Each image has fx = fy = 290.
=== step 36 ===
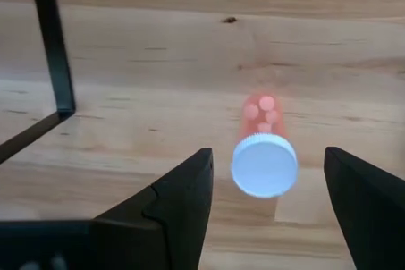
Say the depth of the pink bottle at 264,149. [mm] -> Approx. 112 mm
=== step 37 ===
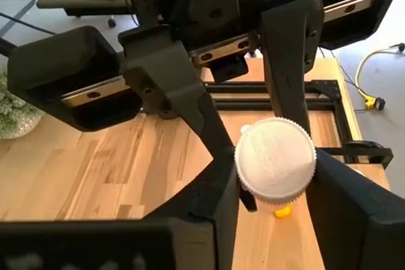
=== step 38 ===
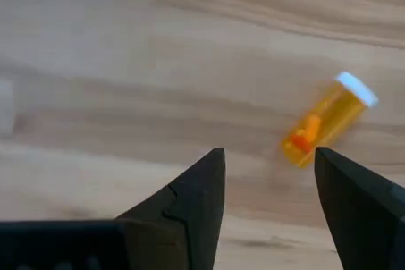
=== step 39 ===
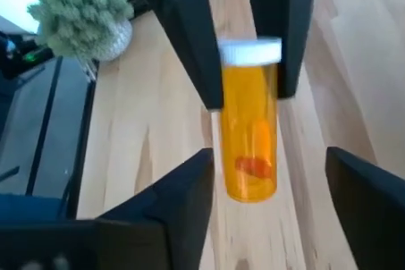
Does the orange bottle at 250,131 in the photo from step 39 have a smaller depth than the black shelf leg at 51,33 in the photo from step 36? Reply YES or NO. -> YES
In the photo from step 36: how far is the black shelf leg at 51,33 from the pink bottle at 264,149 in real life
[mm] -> Approx. 138 mm
